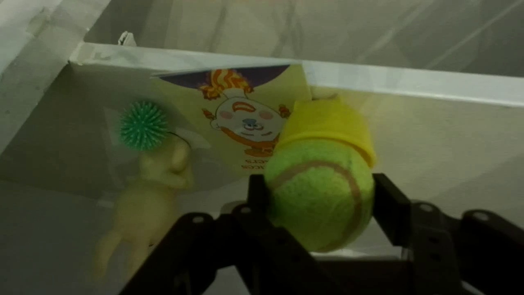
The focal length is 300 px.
Prompt: In terms of actual size, which is smaller: the green spiky ball seen at (144, 121) or the yellow-green tennis ball seen at (317, 172)?
Response: The green spiky ball.

Prompt: Toward the yellow cup seen at (322, 119), how far does the clown-face card seen at (235, 101) need to go in each camera direction: left/right, up/down, forward/back? Use millimetres.
Response: 52 mm right, 15 mm down, 34 mm back.

Prompt: Could you work out how the green spiky ball seen at (144, 121) must move to reach the clown-face card seen at (235, 101), in terms of the camera's left/right, up/down and forward/back? Use millimetres.
Response: 71 mm right, 11 mm up, 23 mm back.

Prompt: Relative to the yellow-green tennis ball seen at (317, 172), where is the green spiky ball seen at (144, 121) along the camera's left/right, up/down and forward/back axes? Use millimetres.
Response: 116 mm left, 32 mm up, 80 mm forward.

